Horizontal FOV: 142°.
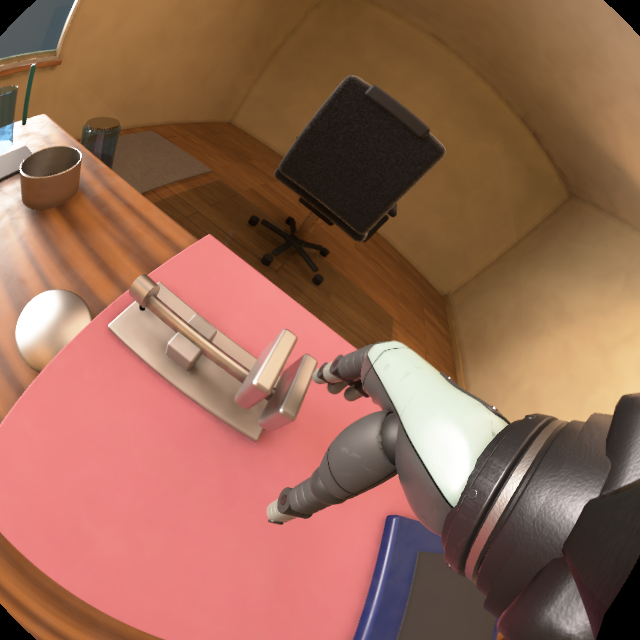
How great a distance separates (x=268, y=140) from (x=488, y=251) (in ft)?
11.520

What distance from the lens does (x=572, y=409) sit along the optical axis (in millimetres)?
1166

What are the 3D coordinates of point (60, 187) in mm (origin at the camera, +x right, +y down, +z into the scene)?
(-370, -189, 196)

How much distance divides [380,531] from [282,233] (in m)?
1.813

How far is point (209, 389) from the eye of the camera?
24.1 centimetres

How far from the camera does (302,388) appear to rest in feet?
0.740

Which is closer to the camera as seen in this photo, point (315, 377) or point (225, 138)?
point (315, 377)

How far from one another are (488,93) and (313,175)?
118.61 inches

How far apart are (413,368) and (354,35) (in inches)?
155.57

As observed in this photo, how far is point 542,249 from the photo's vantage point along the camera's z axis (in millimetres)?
2292

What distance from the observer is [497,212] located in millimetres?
2705

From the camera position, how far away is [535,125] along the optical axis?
1.633 m

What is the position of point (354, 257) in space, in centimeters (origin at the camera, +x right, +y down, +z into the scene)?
(33.9, -61.3, 246.5)

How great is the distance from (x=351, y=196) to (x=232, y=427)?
119.3 cm

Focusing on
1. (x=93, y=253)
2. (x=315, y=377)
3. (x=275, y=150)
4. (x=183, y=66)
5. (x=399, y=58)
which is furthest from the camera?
(x=275, y=150)

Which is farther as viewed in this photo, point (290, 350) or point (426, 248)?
point (426, 248)

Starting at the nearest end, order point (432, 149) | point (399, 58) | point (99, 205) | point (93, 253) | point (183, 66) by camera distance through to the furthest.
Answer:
point (93, 253) → point (99, 205) → point (432, 149) → point (183, 66) → point (399, 58)

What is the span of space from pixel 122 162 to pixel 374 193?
1.798 metres

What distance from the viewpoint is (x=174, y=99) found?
5.497 feet

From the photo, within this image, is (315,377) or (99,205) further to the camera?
(99,205)

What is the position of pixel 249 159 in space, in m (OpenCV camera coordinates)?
(-0.788, -1.794, 2.422)

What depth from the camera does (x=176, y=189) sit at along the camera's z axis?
147.4cm

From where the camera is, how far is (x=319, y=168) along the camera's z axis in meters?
1.110
